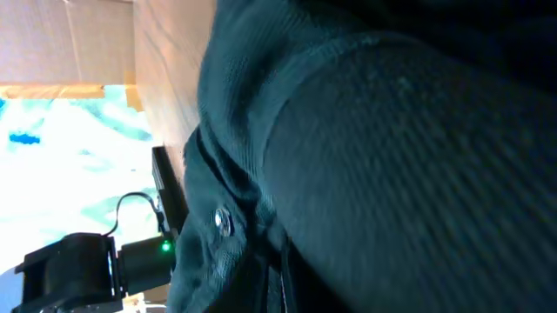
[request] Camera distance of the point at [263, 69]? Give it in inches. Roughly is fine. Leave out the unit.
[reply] 3
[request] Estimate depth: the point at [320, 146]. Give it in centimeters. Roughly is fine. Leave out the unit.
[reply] 7
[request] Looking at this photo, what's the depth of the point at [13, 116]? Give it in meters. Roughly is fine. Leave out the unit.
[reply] 0.72
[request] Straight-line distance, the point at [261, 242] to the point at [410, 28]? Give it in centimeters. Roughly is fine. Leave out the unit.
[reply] 9
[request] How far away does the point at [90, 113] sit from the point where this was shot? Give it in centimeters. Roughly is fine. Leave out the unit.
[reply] 80
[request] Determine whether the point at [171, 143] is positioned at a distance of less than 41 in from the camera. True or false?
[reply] True.
